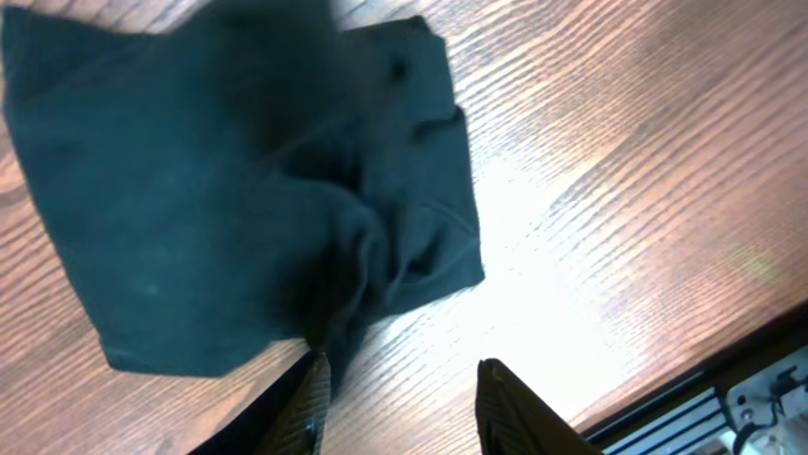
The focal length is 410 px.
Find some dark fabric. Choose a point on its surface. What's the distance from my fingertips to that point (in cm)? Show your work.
Where the fingertips would meet: pixel (401, 373), depth ~ 9.5 cm
Dark fabric: pixel (243, 143), depth ~ 18.7 cm
Ahead = object depth - fingertip depth = 18.7 - 9.5 = 9.2 cm
Right of the fingertips ~ -7.4 cm
Down from the fingertips ~ -7.3 cm
Straight-line distance = sqrt(ahead**2 + right**2 + down**2) = sqrt(9.2**2 + (-7.4)**2 + (-7.3)**2) = 13.9 cm
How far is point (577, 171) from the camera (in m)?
0.224
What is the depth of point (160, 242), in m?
0.199
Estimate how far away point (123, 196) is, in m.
0.188
